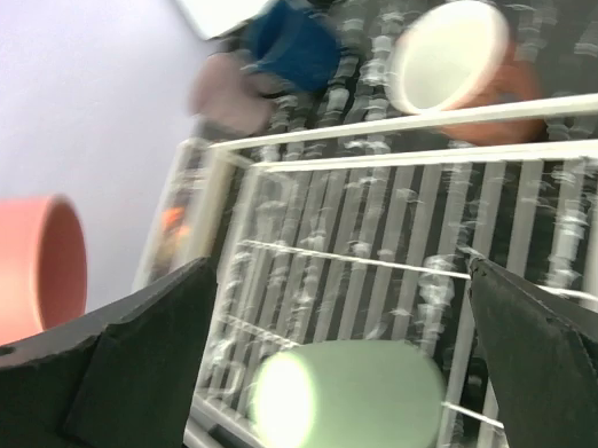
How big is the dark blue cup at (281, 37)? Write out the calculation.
Real size ≈ 11.7 cm
Opposite edges: (249, 25), (339, 58)
Size in pixels = √((339 - 249)² + (58 - 25)²) = 96 px
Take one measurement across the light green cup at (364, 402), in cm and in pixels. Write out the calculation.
Real size ≈ 11.8 cm
Opposite edges: (252, 402), (440, 402)
Size in pixels = 440 - 252 = 188 px
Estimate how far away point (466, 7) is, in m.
0.295
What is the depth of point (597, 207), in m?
0.301
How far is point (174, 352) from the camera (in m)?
0.115
